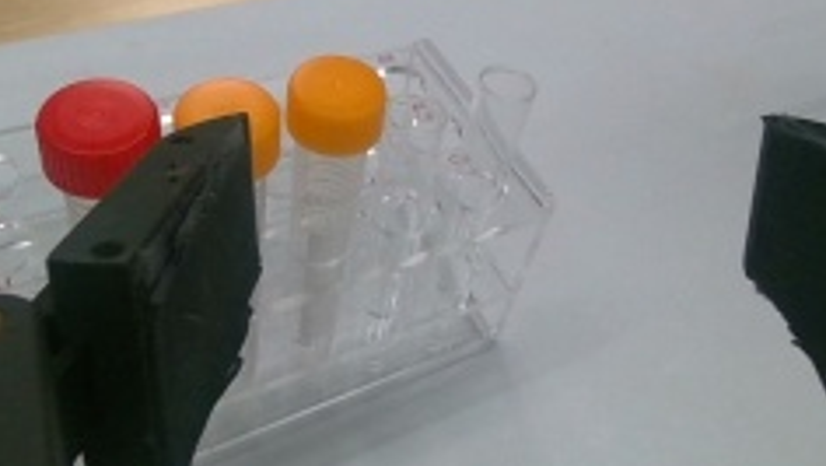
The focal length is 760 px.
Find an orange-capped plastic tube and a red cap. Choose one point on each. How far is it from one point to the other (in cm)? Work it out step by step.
Orange-capped plastic tube: at (337, 89), depth ≈ 15.8 cm
Red cap: at (99, 113), depth ≈ 13.5 cm
Offset across the image ≈ 4.0 cm
Depth offset = 15.8 − 13.5 = 2.3 cm
Distance = √(offset across the image² + depth offset²) = √(4.0² + 2.3²) = 4.6 cm
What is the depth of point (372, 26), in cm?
38.1
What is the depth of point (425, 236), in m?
0.203
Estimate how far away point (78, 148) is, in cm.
13.1
